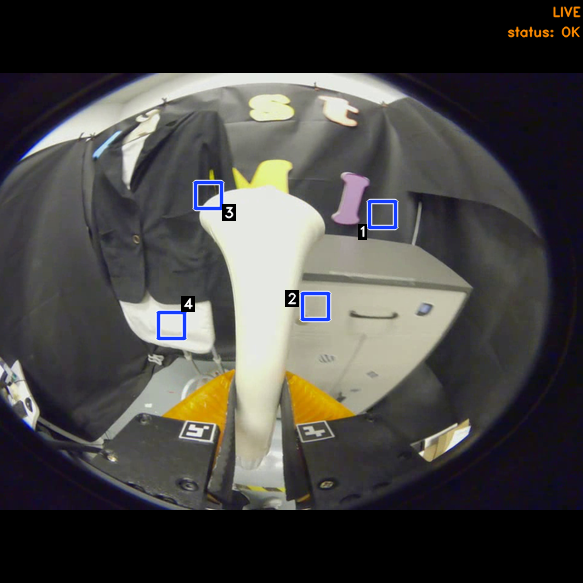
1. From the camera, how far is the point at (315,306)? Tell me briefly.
Somewhere near 38.5 centimeters.
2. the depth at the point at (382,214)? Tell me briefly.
Somewhere near 76.9 centimeters.
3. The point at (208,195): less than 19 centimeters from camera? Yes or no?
No
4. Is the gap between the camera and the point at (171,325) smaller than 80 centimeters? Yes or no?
Yes
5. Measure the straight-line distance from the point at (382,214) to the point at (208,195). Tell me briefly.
approx 75.9 centimeters
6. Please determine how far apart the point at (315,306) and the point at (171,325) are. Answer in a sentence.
It's about 38.4 centimeters.
